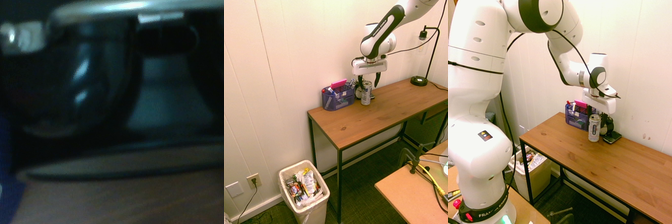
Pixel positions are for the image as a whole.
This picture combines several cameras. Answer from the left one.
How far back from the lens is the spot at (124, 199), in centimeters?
roughly 26.8 centimeters
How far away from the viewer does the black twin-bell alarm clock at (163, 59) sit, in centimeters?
roughly 15.1 centimeters
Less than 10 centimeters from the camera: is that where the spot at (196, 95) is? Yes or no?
no
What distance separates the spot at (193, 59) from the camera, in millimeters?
roughly 151 millimeters
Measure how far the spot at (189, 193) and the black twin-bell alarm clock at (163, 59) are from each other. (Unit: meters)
roughly 0.129 meters
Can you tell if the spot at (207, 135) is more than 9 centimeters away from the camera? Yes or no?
yes
